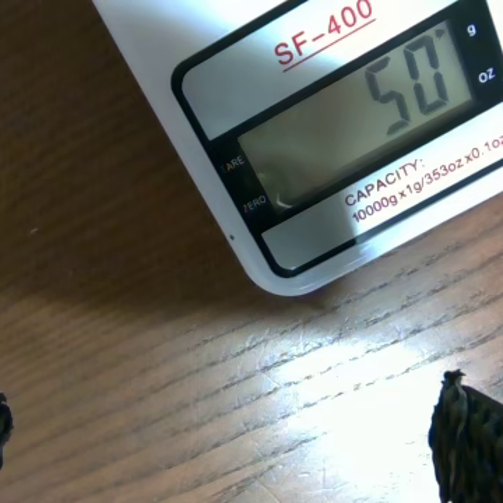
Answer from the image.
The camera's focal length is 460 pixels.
Question: With the least rotation, the arm should get the display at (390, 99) off the edge of the image. Should the camera yaw left or right?
Answer: Left

Question: Seen through the front of a slide of this image, which side holds the display, left or right?
Answer: Right

